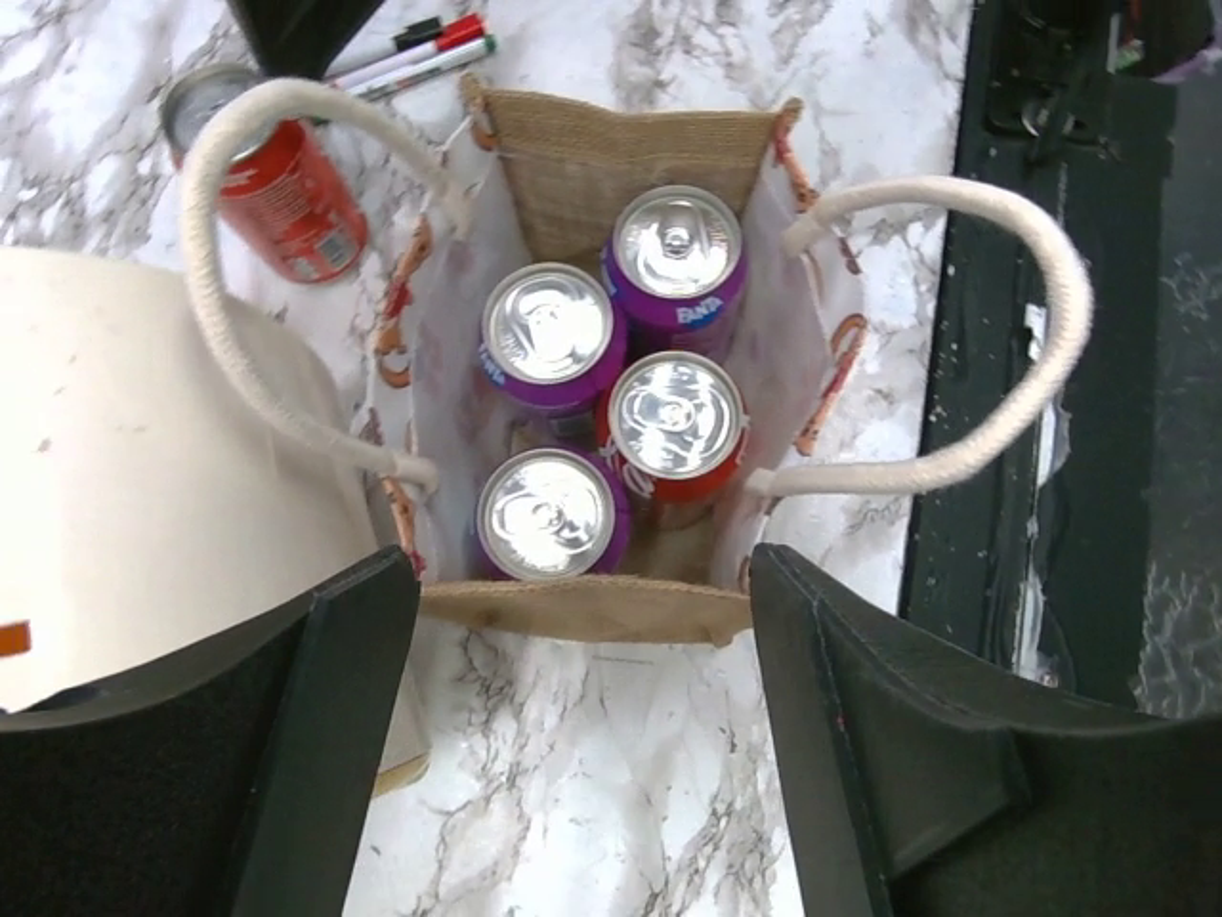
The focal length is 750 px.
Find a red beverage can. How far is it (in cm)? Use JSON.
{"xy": [673, 419], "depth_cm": 30.3}
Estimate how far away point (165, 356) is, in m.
0.215
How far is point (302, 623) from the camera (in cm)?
10.0
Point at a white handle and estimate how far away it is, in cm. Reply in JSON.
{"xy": [948, 467], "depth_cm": 20.4}
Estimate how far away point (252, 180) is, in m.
0.342
